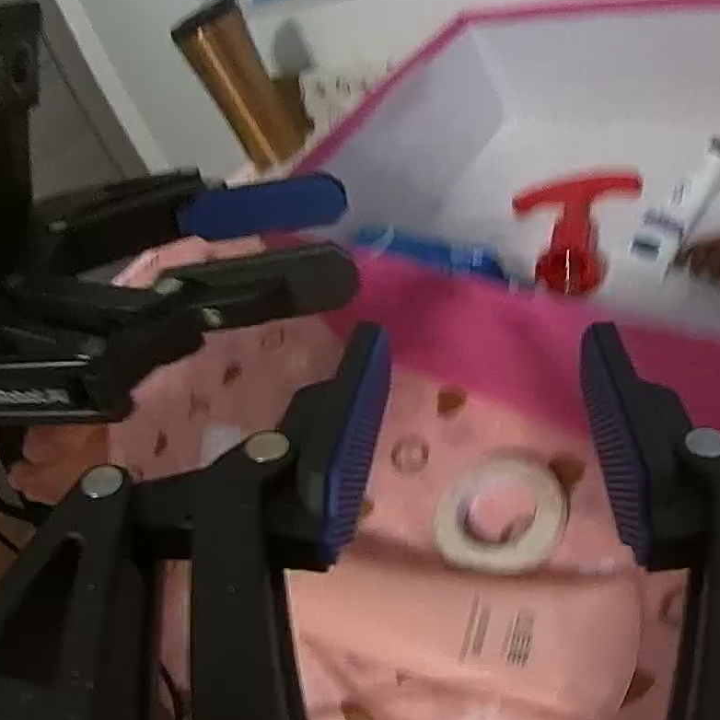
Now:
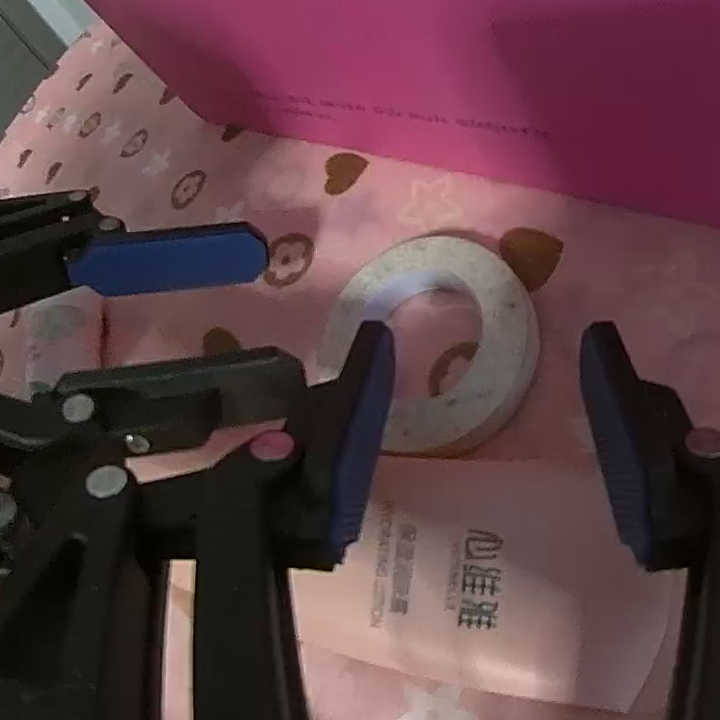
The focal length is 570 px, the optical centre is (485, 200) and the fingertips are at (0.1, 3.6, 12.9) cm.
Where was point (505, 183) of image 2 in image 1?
[555, 422]
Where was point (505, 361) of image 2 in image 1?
[548, 528]
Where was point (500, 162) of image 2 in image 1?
[554, 412]
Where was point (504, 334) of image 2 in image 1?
[548, 513]
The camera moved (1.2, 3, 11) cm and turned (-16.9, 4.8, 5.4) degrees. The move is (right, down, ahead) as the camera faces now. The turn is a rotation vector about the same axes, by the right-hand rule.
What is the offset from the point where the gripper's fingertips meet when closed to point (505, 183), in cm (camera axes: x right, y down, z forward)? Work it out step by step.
In image 1: (555, 422)
Lens distortion: too large to triangulate
Estimated depth ~ 16.9 cm
Right of the camera = (x - centre x) * depth / focal length = (505 - 485) * 16.9 / 570 = 0.6 cm
Down from the camera = (y - centre y) * depth / focal length = (183 - 200) * 16.9 / 570 = -0.5 cm
Offset = (right, down, depth) - fingertips = (0.6, -0.5, 16.9) - (0.1, 3.6, 12.9) = (0.5, -4.1, 4.0) cm
Would the fingertips close on that exact spot? no
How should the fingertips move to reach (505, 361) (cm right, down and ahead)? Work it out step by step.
In image 1: (548, 528)
Lens distortion: too large to triangulate
Estimated depth ~ 12.8 cm
Right of the camera = (x - centre x) * depth / focal length = (505 - 485) * 12.8 / 570 = 0.4 cm
Down from the camera = (y - centre y) * depth / focal length = (361 - 200) * 12.8 / 570 = 3.6 cm
Offset = (right, down, depth) - fingertips = (0.4, 3.6, 12.8) - (0.1, 3.6, 12.9) = (0.3, 0.0, -0.1) cm
Would the fingertips close on that exact spot? yes
